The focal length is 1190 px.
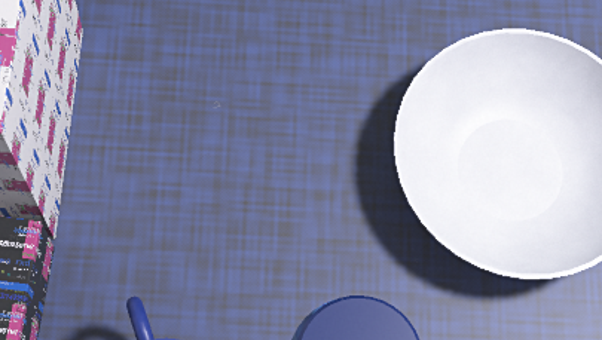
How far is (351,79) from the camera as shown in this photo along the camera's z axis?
85.0 centimetres

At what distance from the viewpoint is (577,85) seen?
83.2 centimetres

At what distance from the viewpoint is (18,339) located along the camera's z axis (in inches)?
27.97

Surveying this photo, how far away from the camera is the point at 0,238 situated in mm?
726

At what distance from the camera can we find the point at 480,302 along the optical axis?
0.806m

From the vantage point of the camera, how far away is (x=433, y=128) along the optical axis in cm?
82.7

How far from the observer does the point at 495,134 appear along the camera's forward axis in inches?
33.07
